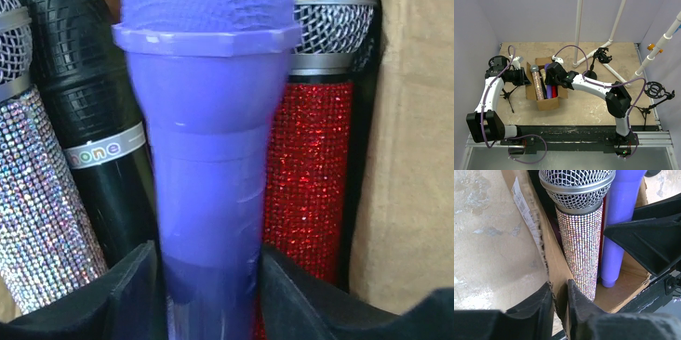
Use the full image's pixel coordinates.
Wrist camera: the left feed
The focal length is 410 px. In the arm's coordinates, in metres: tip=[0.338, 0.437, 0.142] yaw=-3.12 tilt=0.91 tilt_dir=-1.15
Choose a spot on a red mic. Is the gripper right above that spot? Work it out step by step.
Red mic: at (309, 164)
Going straight down, the gripper lands at: (206, 250)
Gap right in the image ≈ 0.036 m
Gap up in the image ≈ 0.030 m
Image right, in the arm's axes = (cos(yaw), sin(yaw)) = (cos(-3.12), sin(-3.12)) = (-1.000, -0.022)
Image up, in the arm's axes = (-sin(yaw), cos(yaw)) = (0.022, -1.000)
Move = gap right × image right + gap up × image up = 0.036 × (-1.000, -0.022) + 0.030 × (0.022, -1.000) = (-0.035, -0.031) m
New position = tip + move = (0.338, 0.437) + (-0.035, -0.031) = (0.303, 0.406) m
Distance to move = √((-0.035)² + (-0.031)²) = 0.047 m
Lined up (within 0.02 m)? 0.047 ≥ 0.02, so no
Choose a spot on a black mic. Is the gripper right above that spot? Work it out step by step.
Black mic: at (90, 109)
Going straight down, the gripper lands at: (206, 250)
Gap right in the image ≈ -0.040 m
Gap up in the image ≈ 0.052 m
Image right, in the arm's axes = (cos(yaw), sin(yaw)) = (cos(-3.12), sin(-3.12)) = (-1.000, -0.022)
Image up, in the arm's axes = (-sin(yaw), cos(yaw)) = (0.022, -1.000)
Move = gap right × image right + gap up × image up = -0.040 × (-1.000, -0.022) + 0.052 × (0.022, -1.000) = (0.041, -0.051) m
New position = tip + move = (0.338, 0.437) + (0.041, -0.051) = (0.379, 0.386) m
Distance to move = √(0.041² + (-0.051)²) = 0.065 m
Lined up (within 0.02 m)? 0.065 ≥ 0.02, so no
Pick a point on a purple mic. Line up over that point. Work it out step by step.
Purple mic: at (211, 127)
Going straight down, the gripper lands at: (206, 250)
Gap right in the image ≈ 0.024 m
Gap up in the image ≈ 0.037 m
Image right, in the arm's axes = (cos(yaw), sin(yaw)) = (cos(-3.12), sin(-3.12)) = (-1.000, -0.022)
Image up, in the arm's axes = (-sin(yaw), cos(yaw)) = (0.022, -1.000)
Move = gap right × image right + gap up × image up = 0.024 × (-1.000, -0.022) + 0.037 × (0.022, -1.000) = (-0.023, -0.038) m
New position = tip + move = (0.338, 0.437) + (-0.023, -0.038) = (0.315, 0.399) m
Distance to move = √((-0.023)² + (-0.038)²) = 0.044 m
Lined up to begin with (within 0.02 m)? 0.044 ≥ 0.02, so no
